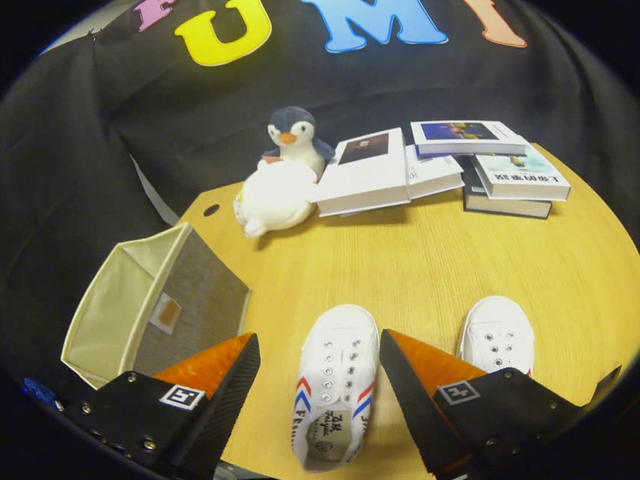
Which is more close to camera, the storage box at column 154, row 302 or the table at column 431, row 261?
storage box
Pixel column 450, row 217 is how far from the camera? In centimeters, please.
36.9
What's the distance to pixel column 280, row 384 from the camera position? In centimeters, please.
26.2
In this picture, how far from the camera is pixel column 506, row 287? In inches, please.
9.9
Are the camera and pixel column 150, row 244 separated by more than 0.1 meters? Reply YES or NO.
YES
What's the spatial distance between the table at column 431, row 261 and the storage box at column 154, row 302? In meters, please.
0.350
